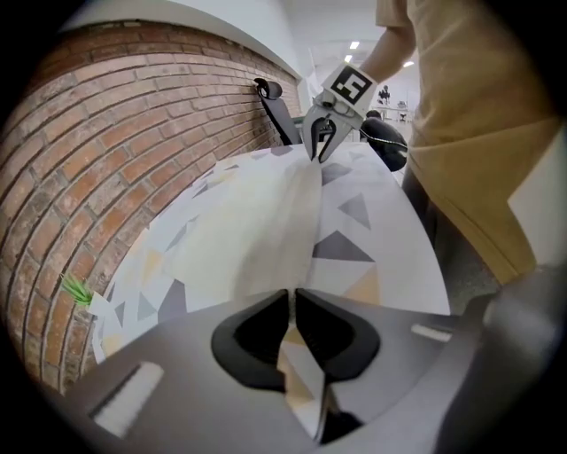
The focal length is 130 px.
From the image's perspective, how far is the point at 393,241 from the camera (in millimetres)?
129

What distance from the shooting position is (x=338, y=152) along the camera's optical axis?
0.327m

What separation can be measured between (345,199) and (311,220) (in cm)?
7.2

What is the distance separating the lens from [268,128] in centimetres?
95.7

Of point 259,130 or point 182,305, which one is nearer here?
point 182,305

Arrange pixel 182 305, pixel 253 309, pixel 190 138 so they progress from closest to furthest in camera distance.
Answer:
pixel 253 309
pixel 182 305
pixel 190 138

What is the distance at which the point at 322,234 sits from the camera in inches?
6.31

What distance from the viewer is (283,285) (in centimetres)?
13.3

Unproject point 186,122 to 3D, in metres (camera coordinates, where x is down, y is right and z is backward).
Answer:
(-0.384, -0.367, -0.352)

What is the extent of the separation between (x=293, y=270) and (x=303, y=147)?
418 millimetres

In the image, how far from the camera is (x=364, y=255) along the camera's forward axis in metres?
0.129

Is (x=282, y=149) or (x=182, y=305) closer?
(x=182, y=305)

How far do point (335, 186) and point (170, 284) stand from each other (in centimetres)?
31.2

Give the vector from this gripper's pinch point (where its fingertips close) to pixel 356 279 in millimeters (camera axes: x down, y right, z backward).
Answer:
(-1, 61, -5)

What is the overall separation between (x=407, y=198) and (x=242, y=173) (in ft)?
1.303

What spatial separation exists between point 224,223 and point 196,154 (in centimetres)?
41.7

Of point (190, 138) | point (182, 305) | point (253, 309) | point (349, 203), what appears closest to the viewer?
point (253, 309)

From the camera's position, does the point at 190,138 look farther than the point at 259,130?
No

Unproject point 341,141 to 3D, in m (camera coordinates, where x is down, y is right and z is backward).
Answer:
(-0.167, 0.112, -0.226)

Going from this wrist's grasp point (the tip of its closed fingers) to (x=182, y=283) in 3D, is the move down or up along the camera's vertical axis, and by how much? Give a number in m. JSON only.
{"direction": "down", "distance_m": 0.028}

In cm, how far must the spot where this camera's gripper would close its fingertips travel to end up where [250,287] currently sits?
5.6

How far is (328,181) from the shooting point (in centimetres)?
23.8

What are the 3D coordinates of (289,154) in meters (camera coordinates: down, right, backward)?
(-0.221, 0.013, -0.385)

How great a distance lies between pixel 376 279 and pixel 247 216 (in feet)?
0.649

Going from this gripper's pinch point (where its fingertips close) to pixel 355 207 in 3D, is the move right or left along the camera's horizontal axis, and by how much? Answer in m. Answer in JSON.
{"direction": "right", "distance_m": 0.095}

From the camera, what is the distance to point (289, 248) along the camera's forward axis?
0.507 ft

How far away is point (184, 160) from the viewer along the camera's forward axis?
385mm
